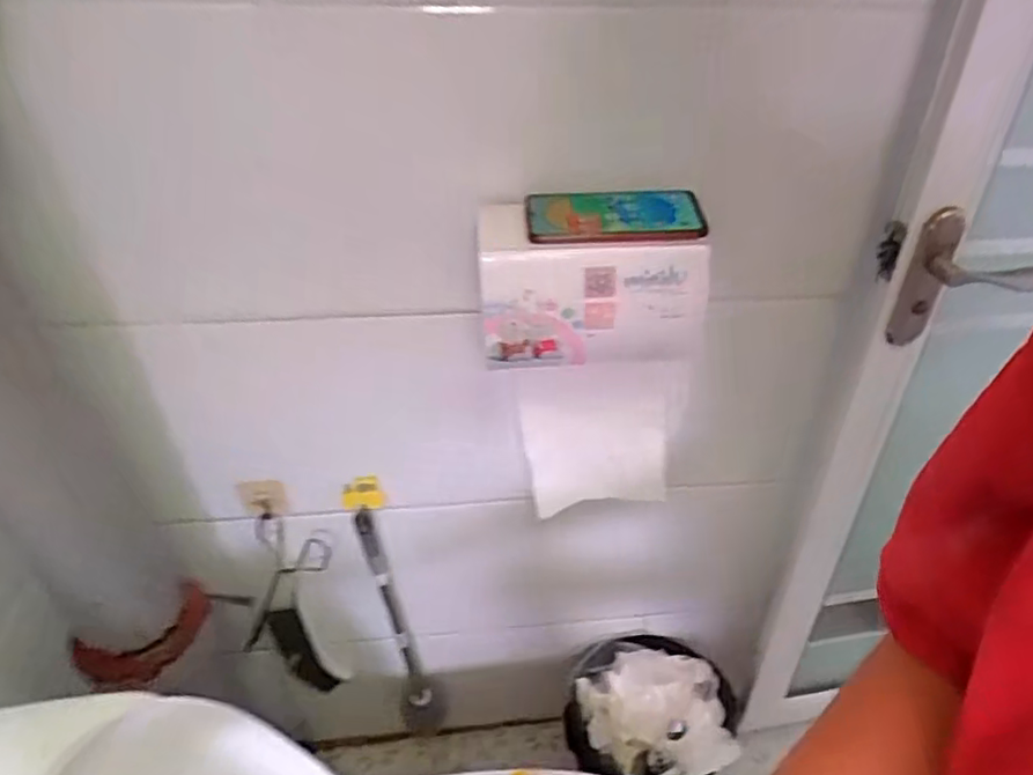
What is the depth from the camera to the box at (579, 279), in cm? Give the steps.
Edges: (478, 284), (710, 284)
True size across the view ~ 22.4 cm
Apparent size = 710 - 478 = 232 px
Focal length ~ 700 px
Depth = focal length * true size / apparent size = 700 * 22.4 / 232 = 67.6 cm
